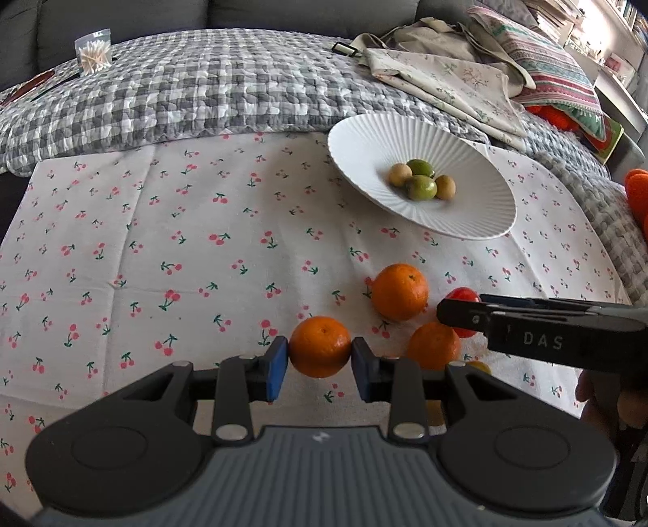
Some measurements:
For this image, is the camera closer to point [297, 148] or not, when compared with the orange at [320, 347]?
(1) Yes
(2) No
(2) No
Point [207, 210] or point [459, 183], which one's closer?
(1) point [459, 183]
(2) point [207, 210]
(2) point [207, 210]
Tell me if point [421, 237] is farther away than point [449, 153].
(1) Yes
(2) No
(2) No
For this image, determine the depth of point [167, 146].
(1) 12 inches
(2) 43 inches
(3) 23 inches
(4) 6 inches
(1) 12 inches
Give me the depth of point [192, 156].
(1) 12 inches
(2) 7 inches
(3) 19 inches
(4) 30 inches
(1) 12 inches
